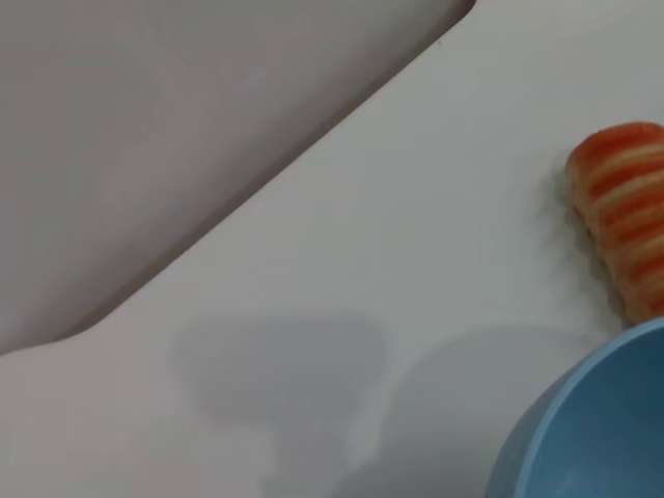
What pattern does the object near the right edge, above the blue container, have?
It has orange-red stripes over a paler base.
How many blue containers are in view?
There is one blue container in view.
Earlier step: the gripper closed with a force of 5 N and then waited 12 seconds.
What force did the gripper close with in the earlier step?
The gripper closed with a force of 5 N.
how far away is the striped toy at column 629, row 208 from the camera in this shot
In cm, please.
approx. 29.7 cm
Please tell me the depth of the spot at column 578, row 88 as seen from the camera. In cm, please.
approx. 37.5 cm
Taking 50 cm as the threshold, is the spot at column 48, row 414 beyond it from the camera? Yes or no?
no
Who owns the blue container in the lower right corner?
The photo can't show who owns the blue container.
